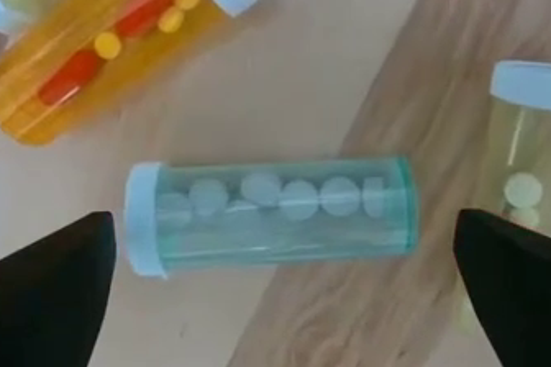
To line the hand up with the orange bottle at 115,36, how far left or right, and how far up or down? Use m.
Left 0.039 metres, then up 0.037 metres.

Where is the green bottle at 271,215 left-right relative to the gripper fingers, and how far? Use m.
Left 0.004 metres.

Advance the TCP 0.05 metres along its approach direction: would it remain short of the orange bottle at 115,36?
Nope.

What distance is the green bottle at 271,215 from the camera at? Use m.
Approximately 0.119 metres.

